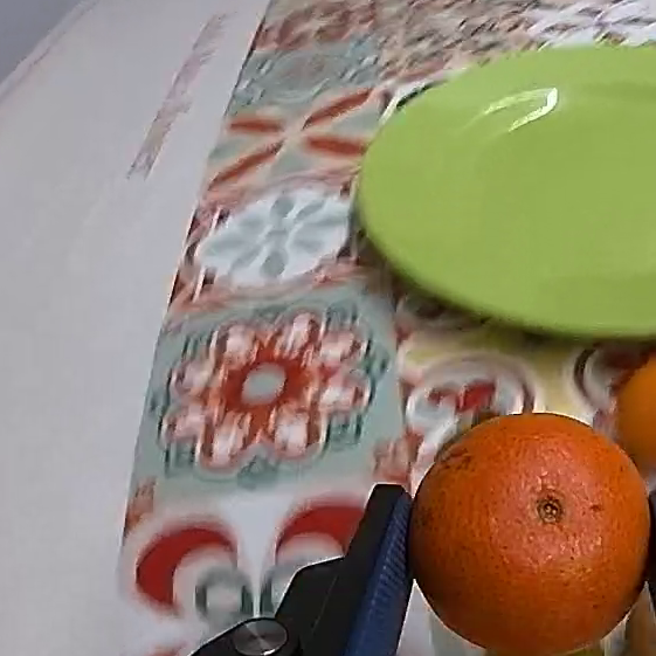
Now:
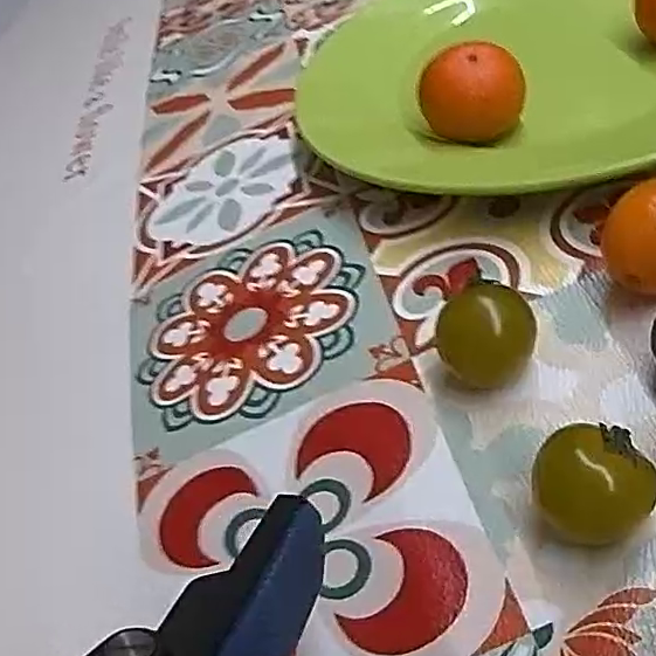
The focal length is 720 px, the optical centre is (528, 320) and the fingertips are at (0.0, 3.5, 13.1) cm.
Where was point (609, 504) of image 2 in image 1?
out of view
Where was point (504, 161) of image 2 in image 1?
[546, 288]
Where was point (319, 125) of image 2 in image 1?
[377, 200]
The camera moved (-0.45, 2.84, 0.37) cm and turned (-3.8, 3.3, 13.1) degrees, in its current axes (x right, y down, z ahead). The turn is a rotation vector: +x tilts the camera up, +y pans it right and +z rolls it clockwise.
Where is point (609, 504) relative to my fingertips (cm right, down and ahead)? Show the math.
In image 1: out of view, so can't triangulate
Depth ≈ 15.2 cm
Right of the camera = (x - centre x) · depth / focal length = (609 - 528) · 15.2 / 720 = 1.7 cm
Down from the camera = (y - centre y) · depth / focal length = (504 - 320) · 15.2 / 720 = 3.9 cm
From the fingertips = (right, down, depth) - fingertips = (1.7, 3.9, 15.2) - (0.0, 3.5, 13.1) = (1.7, 0.4, 2.1) cm
Would closing now pinch that exact spot? no
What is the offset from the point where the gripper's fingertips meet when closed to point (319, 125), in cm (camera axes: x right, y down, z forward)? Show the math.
In image 1: (377, 200)
Lens distortion: too large to triangulate
Depth ≈ 27.3 cm
Right of the camera ≈ -8.4 cm
Down from the camera ≈ -7.8 cm
From the fingertips = (right, down, depth) - fingertips = (-8.4, -7.8, 27.3) - (0.0, 3.5, 13.1) = (-8.4, -11.3, 14.2) cm
Would closing now pinch that exact spot? no
